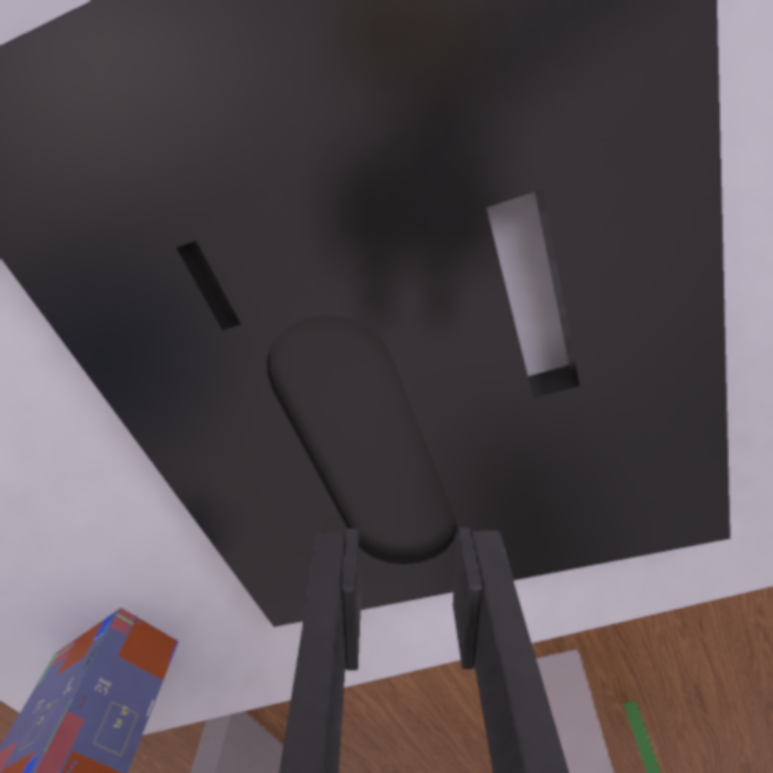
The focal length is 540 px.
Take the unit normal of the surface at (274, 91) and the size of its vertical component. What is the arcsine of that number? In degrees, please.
Around 90°.

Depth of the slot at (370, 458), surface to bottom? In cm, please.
Around 0.4 cm.

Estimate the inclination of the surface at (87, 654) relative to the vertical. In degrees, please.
Around 1°.

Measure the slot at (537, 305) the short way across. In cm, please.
Around 1.4 cm.

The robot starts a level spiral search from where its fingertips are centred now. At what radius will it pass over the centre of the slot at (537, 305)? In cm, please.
Around 4.6 cm.

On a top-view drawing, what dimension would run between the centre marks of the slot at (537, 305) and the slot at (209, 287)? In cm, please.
Around 9.2 cm.

